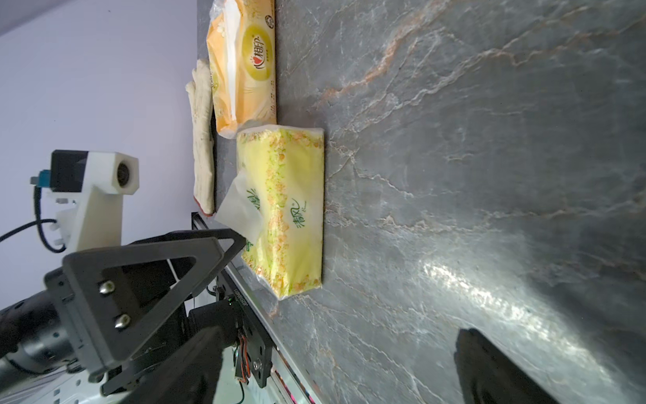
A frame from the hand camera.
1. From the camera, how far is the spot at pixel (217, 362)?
103 millimetres.
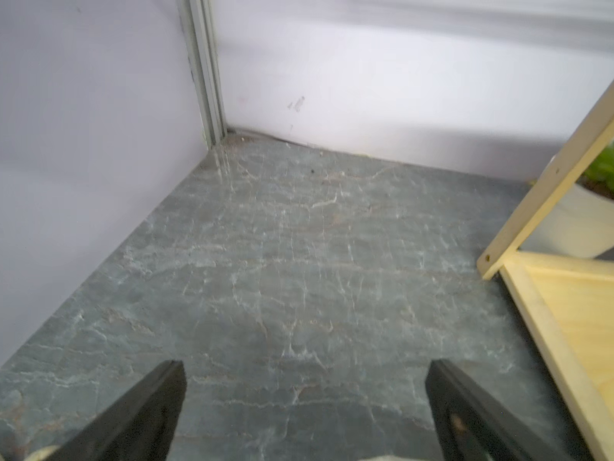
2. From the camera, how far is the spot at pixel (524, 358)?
220 millimetres.
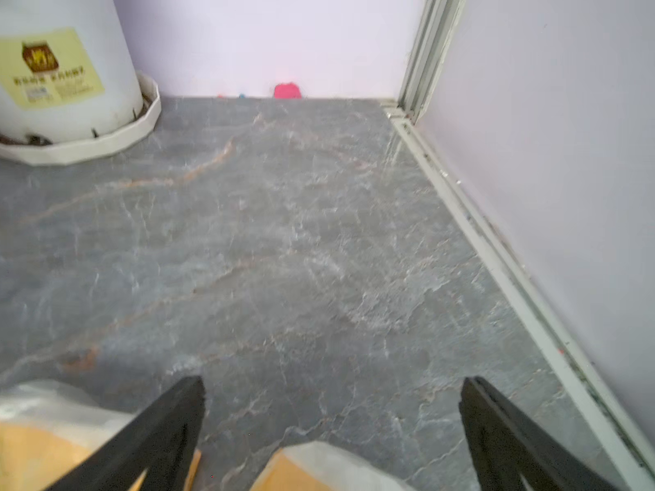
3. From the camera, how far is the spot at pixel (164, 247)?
218 millimetres.
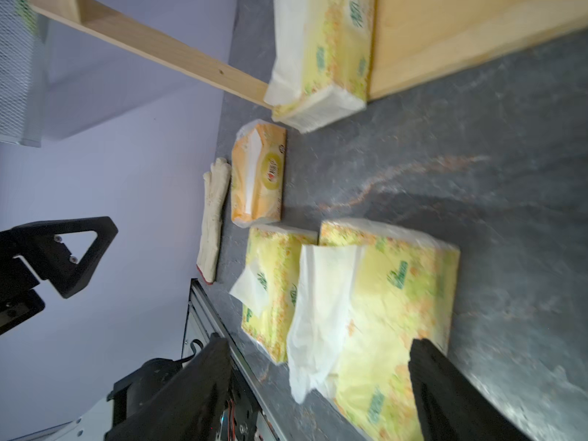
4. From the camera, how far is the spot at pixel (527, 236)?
126 millimetres.
